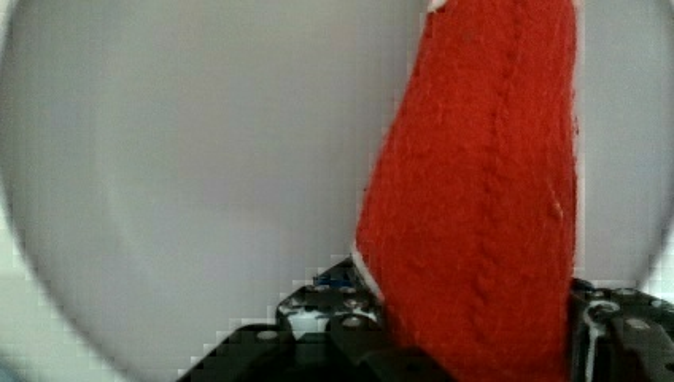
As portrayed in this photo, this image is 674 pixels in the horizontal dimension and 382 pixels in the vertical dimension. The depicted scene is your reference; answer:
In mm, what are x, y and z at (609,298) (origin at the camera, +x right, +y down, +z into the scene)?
(71, 30, 131)

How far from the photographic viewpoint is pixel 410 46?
18.0cm

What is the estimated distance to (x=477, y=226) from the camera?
14.8 centimetres

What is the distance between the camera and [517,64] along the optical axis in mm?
157

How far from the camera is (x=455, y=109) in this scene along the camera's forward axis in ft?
0.511

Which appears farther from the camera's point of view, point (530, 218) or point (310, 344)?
point (530, 218)

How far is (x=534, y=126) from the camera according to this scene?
15.4 cm

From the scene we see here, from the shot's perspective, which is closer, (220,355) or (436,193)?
(220,355)

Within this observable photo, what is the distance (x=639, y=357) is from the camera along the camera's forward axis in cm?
10.4

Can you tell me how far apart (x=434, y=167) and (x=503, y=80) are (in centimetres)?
3.6

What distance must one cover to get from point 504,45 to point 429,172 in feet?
0.159

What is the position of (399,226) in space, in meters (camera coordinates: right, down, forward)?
(0.017, 0.013, 0.150)

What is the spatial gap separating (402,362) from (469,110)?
9.4 cm

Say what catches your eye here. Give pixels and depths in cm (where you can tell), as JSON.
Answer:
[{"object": "ketchup", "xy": [485, 207], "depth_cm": 14.8}, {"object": "plate", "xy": [174, 159]}]

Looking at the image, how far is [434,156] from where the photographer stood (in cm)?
15.3

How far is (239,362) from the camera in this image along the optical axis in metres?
0.092

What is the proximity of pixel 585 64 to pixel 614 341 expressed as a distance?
4.33 inches
